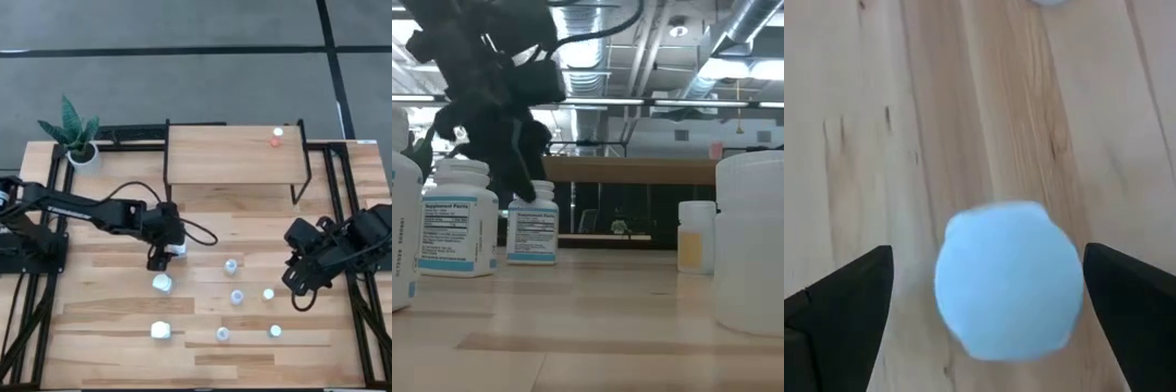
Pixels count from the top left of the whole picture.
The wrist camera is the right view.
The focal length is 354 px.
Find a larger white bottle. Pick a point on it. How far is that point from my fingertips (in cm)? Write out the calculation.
Where the fingertips would meet: pixel (989, 261), depth ~ 11.0 cm
Larger white bottle: pixel (1009, 279), depth ~ 8.9 cm
Ahead = object depth - fingertip depth = 8.9 - 11.0 = -2.1 cm
Right of the fingertips ~ 0.3 cm
Down from the fingertips ~ 0.1 cm
Distance = sqrt(ahead**2 + right**2 + down**2) = sqrt((-2.1)**2 + 0.3**2 + 0.1**2) = 2.1 cm
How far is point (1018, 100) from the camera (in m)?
0.19
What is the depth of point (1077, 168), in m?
0.18
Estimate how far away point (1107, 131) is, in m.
0.18
